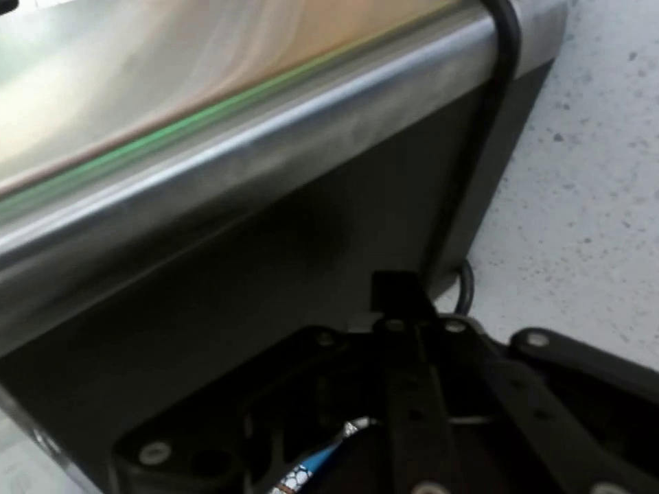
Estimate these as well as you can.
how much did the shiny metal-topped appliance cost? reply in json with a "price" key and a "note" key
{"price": null, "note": "can't tell from the photo"}

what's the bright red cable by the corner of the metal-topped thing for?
the cable is black, not red

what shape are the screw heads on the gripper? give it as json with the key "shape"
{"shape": "round"}

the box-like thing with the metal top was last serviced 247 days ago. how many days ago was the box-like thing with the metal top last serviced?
it was last serviced 247 days ago.

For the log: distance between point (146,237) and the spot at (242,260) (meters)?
About 0.033 meters.

